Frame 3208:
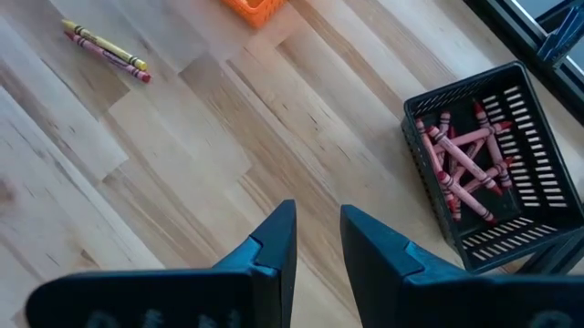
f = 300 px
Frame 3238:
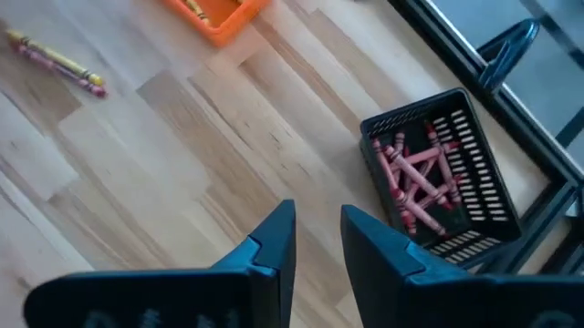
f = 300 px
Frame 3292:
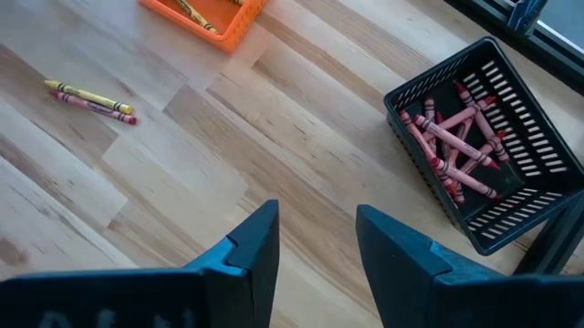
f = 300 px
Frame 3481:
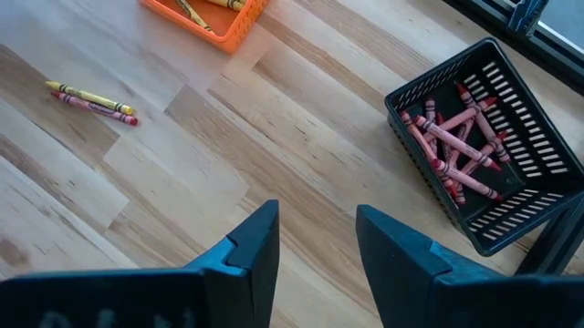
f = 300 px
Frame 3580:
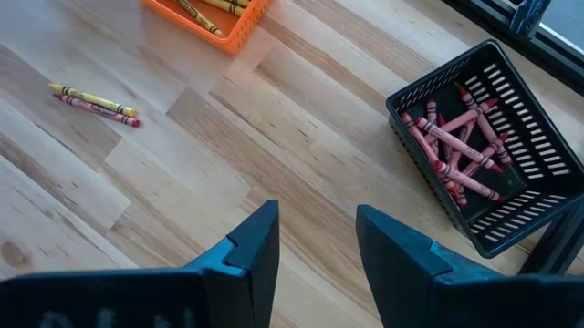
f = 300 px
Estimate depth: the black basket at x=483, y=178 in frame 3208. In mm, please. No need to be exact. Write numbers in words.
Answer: two hundred seventy-one millimetres
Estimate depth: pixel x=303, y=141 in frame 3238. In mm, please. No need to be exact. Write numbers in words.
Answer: three hundred four millimetres
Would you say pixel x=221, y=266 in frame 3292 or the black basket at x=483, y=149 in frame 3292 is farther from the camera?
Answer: the black basket at x=483, y=149 in frame 3292
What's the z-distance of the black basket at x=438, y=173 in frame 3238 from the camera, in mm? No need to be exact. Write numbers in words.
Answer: three hundred fifteen millimetres
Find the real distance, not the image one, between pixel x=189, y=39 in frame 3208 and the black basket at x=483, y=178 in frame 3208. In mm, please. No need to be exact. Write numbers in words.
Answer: three hundred fourteen millimetres
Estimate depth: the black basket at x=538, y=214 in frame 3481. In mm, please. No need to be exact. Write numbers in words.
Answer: two hundred forty-five millimetres
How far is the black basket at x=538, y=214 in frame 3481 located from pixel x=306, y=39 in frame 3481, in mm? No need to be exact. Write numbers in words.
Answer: two hundred sixty-six millimetres
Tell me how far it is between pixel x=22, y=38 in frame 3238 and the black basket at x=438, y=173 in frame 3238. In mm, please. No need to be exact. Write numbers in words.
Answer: four hundred twenty-four millimetres
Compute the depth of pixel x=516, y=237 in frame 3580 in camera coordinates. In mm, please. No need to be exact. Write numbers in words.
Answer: two hundred thirty-eight millimetres
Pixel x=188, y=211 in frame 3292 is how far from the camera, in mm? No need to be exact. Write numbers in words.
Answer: two hundred ninety millimetres
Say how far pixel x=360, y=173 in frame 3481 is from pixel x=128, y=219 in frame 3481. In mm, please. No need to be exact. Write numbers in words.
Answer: two hundred thirty-five millimetres
